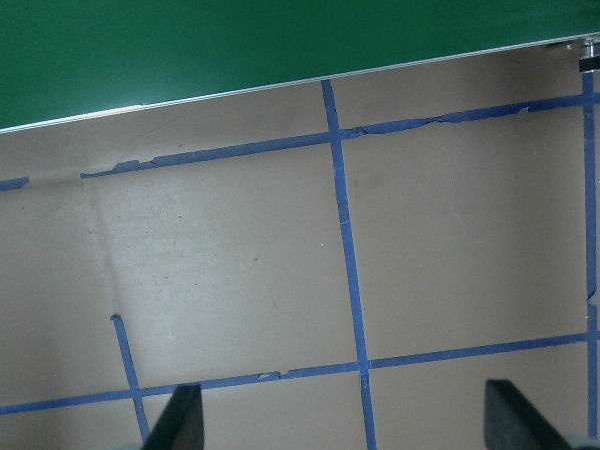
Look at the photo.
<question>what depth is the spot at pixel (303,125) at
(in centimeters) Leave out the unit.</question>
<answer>43</answer>
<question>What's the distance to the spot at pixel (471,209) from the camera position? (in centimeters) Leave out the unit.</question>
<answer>45</answer>
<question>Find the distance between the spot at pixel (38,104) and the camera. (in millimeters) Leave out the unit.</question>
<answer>365</answer>
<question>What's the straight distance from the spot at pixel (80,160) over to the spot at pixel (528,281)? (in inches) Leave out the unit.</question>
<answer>18</answer>
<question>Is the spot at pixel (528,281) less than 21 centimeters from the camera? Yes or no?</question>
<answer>no</answer>
